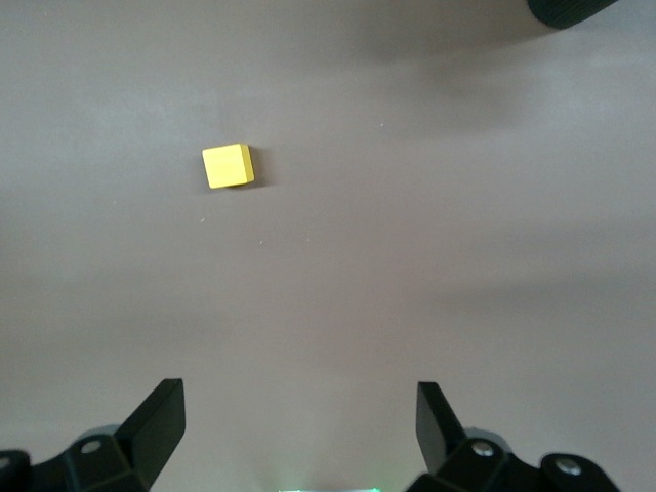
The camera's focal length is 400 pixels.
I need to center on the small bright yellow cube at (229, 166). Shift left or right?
left
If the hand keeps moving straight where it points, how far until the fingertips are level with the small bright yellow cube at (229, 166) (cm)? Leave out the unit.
35.9
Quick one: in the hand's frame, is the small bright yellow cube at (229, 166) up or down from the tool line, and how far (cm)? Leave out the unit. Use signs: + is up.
12.2
